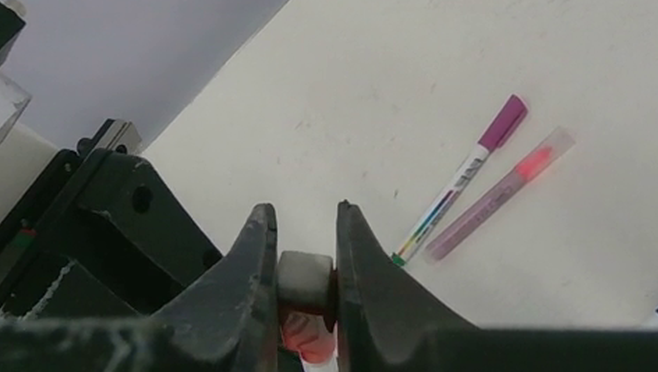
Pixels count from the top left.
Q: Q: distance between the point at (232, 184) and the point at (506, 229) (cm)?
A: 25.9 centimetres
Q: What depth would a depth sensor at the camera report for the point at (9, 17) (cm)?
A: 13.2 centimetres
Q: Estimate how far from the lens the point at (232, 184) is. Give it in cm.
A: 54.1 centimetres
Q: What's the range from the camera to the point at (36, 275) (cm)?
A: 15.0 centimetres
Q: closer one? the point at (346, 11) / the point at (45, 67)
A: the point at (346, 11)
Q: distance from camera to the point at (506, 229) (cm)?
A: 37.3 centimetres
